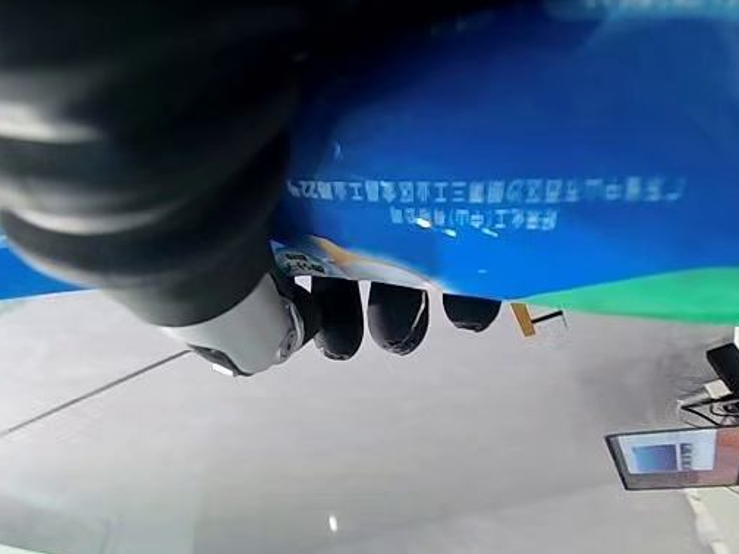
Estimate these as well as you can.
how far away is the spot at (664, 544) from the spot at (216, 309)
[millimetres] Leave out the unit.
1449
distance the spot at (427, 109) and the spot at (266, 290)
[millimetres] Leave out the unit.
43
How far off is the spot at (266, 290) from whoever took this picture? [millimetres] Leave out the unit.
86
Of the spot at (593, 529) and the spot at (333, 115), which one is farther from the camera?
spot at (593, 529)
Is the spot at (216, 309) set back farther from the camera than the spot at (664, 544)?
no
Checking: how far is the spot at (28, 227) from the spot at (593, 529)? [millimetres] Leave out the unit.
1479
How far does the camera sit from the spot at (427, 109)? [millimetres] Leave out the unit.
68
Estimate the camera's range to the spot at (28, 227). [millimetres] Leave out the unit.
62
